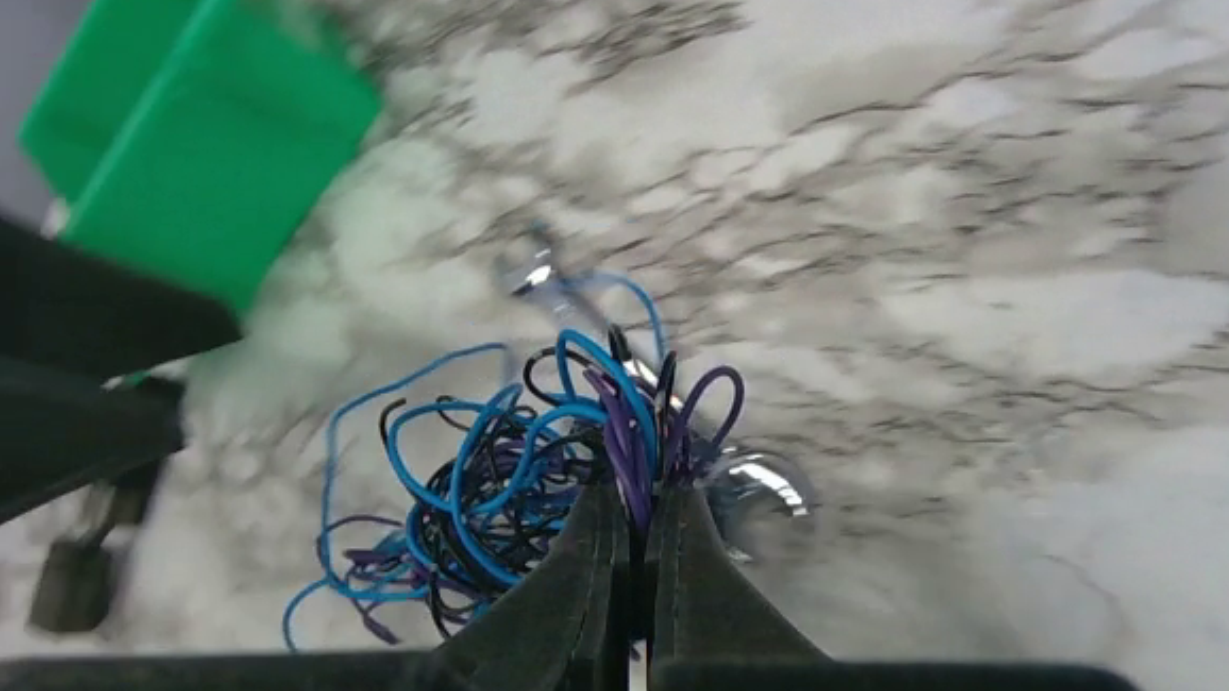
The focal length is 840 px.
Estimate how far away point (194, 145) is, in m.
0.323
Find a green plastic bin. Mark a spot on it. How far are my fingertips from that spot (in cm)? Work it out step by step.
Where the fingertips would meet: pixel (649, 508), depth: about 14.9 cm
Green plastic bin: pixel (203, 105), depth: about 31.3 cm
Ahead = object depth - fingertip depth = 31.3 - 14.9 = 16.4 cm
Right of the fingertips: about -17.6 cm
Down from the fingertips: about -13.0 cm
Total distance = sqrt(ahead^2 + right^2 + down^2) = sqrt(16.4^2 + (-17.6)^2 + (-13.0)^2) = 27.3 cm
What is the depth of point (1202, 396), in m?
0.169
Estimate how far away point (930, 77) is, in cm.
22.0
